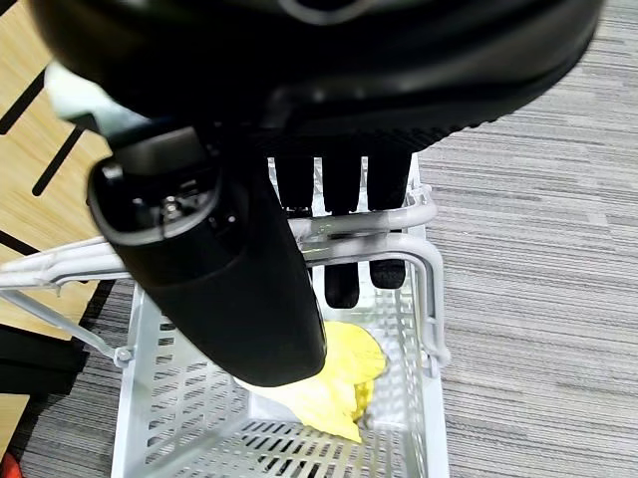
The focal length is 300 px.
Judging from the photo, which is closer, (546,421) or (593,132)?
(546,421)

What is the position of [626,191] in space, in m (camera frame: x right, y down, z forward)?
(0.761, -0.142, 0.731)

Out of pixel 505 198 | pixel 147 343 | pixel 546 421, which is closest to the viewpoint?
pixel 147 343

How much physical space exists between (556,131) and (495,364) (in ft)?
2.284

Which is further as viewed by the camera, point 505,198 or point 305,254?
point 505,198

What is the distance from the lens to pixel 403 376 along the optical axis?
0.443 metres

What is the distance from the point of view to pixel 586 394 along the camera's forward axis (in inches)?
20.92

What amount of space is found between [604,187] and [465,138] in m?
0.354

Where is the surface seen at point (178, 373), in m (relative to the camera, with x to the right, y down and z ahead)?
(-0.147, 0.132, 0.318)

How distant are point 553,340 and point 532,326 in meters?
0.041

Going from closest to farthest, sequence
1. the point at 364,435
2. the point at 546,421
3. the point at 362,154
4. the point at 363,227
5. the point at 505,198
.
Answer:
the point at 362,154
the point at 363,227
the point at 364,435
the point at 546,421
the point at 505,198

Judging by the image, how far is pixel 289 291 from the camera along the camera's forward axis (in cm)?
7.0

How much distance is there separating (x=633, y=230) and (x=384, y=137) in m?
0.939

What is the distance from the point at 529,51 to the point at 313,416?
39.6cm

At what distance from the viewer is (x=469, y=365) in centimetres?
56.8

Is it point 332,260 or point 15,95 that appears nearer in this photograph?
point 332,260

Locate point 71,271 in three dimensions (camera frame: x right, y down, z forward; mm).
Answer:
(-119, 11, 145)

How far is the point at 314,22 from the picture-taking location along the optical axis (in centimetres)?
4.0

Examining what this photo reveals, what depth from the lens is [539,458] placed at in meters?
0.493

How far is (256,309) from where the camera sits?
66mm

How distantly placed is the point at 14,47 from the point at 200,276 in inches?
24.38

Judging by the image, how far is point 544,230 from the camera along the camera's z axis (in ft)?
2.283

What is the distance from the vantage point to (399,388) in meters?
0.439
